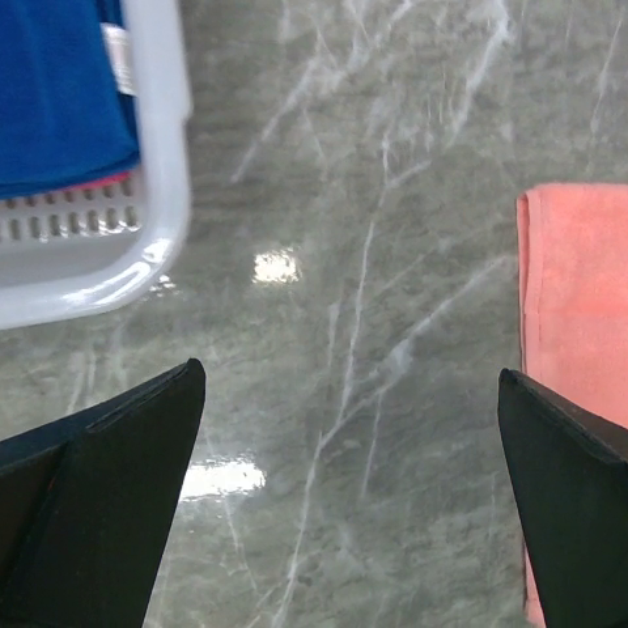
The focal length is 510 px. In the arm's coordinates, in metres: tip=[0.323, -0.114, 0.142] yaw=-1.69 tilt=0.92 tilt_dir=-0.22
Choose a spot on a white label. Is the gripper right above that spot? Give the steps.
White label: at (117, 46)
Where the gripper would land: (328, 356)
Gap right in the picture: about -0.090 m
Gap up in the picture: about 0.125 m
Picture right, in the arm's axes = (cos(yaw), sin(yaw)) = (cos(-1.69), sin(-1.69)) = (-0.119, -0.993)
Picture up, in the arm's axes = (-sin(yaw), cos(yaw)) = (0.993, -0.119)
Move = gap right * picture right + gap up * picture up = -0.090 * (-0.119, -0.993) + 0.125 * (0.993, -0.119) = (0.135, 0.074) m
Target = tip + move = (0.323, -0.114) + (0.135, 0.074) = (0.458, -0.040) m
Length of the move = sqrt(0.135^2 + 0.074^2) = 0.154 m
Lined up (within 0.02 m)? 0.154 >= 0.02, so no
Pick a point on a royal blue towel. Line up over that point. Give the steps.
Royal blue towel: at (41, 117)
Where the gripper would land: (328, 356)
Gap right in the picture: about -0.122 m
Gap up in the picture: about 0.099 m
Picture right, in the arm's axes = (cos(yaw), sin(yaw)) = (cos(-1.69), sin(-1.69)) = (-0.119, -0.993)
Picture up, in the arm's axes = (-sin(yaw), cos(yaw)) = (0.993, -0.119)
Move = gap right * picture right + gap up * picture up = -0.122 * (-0.119, -0.993) + 0.099 * (0.993, -0.119) = (0.113, 0.109) m
Target = tip + move = (0.323, -0.114) + (0.113, 0.109) = (0.436, -0.005) m
Length of the move = sqrt(0.113^2 + 0.109^2) = 0.157 m
Lined up before the move (within 0.02 m)? 0.157 >= 0.02, so no
